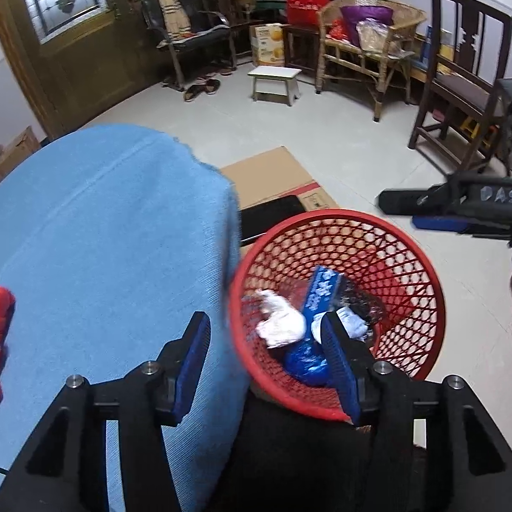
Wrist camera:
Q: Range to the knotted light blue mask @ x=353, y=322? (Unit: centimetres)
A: I'd estimate 29.8 cm.
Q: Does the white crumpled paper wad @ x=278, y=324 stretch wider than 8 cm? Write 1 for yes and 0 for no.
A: 0
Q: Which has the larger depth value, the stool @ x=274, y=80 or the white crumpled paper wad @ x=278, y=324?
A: The stool is deeper.
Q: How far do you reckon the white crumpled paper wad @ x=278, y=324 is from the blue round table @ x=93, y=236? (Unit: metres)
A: About 0.249 m.
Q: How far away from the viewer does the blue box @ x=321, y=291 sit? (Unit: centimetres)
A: Approximately 31.2 cm.
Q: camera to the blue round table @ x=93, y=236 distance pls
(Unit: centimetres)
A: I'd estimate 27.1 cm.
